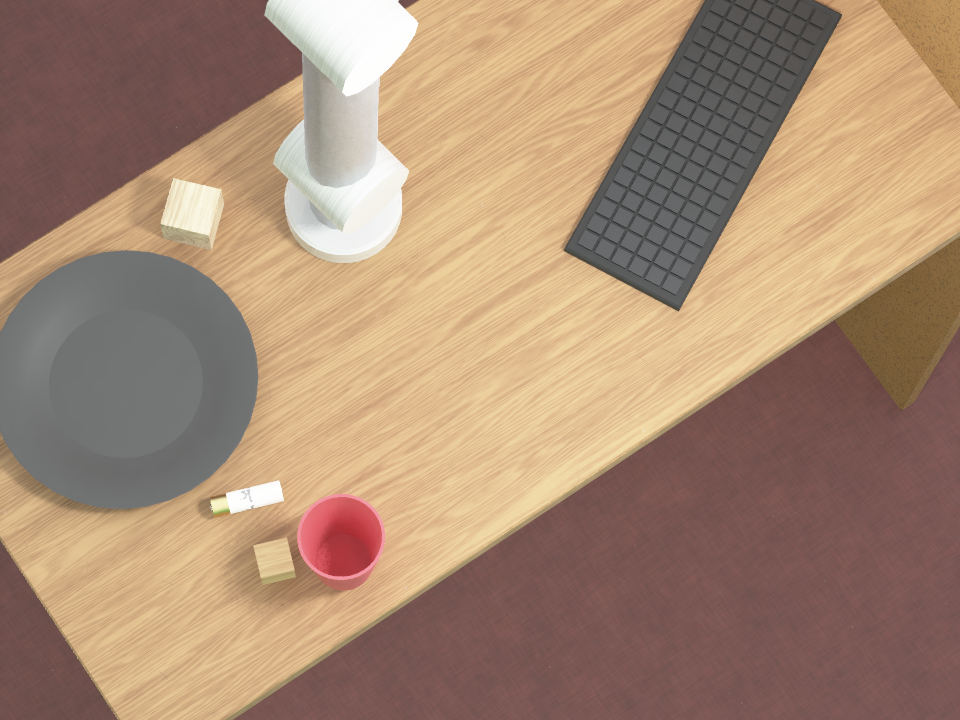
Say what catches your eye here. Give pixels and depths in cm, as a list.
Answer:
- cup (341, 540): 309.5 cm
- battery (246, 499): 308.7 cm

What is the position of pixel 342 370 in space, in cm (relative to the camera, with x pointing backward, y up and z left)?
(-314.5, -1.0, 13.6)

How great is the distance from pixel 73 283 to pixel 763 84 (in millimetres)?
722

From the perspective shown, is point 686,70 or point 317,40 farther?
point 686,70

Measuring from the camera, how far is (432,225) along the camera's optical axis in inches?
125.47

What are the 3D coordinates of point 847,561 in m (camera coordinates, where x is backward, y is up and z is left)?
(-3.983, -0.253, -0.461)

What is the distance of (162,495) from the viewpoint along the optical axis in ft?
10.123

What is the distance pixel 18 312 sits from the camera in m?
3.131

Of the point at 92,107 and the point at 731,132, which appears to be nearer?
the point at 731,132

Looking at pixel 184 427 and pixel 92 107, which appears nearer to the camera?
pixel 184 427

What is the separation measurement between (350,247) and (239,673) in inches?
17.08

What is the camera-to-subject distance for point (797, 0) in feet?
10.643

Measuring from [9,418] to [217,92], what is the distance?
43.67 inches

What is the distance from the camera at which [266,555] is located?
3.060m

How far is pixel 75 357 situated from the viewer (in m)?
3.139

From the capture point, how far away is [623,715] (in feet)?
12.878

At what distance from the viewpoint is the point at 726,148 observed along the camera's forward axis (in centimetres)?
319.7

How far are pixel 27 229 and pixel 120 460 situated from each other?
102.7 centimetres
